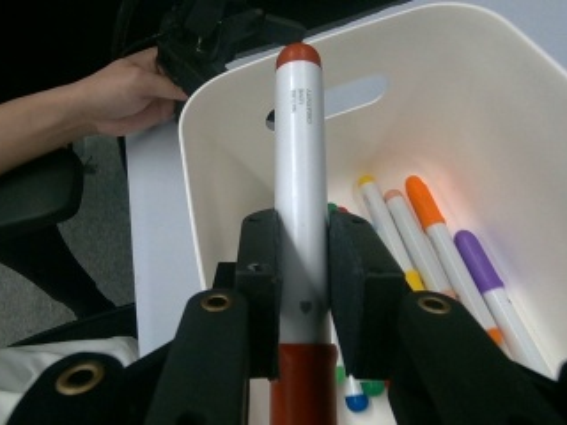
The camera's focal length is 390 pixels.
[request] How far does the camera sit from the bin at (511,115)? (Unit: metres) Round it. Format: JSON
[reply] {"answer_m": 0.22}
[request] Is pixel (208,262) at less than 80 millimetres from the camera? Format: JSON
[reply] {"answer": false}
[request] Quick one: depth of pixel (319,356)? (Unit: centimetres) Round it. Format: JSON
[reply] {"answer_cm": 9}
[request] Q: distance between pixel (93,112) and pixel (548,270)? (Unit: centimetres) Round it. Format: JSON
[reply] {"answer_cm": 36}
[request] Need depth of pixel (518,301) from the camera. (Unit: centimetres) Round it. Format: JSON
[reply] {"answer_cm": 26}
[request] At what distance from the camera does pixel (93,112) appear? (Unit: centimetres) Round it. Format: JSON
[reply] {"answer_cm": 33}
